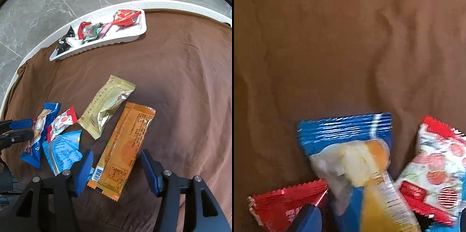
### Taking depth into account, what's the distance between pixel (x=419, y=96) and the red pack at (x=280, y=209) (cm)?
11.9

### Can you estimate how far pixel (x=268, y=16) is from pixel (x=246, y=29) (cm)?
1.9

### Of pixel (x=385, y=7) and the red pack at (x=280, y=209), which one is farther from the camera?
pixel (x=385, y=7)

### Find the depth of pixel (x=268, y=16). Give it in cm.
17.5

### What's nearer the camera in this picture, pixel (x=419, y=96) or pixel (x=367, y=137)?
pixel (x=367, y=137)

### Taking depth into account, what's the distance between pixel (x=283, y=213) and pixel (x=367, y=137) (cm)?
6.4

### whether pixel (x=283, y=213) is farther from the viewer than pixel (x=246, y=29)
nope

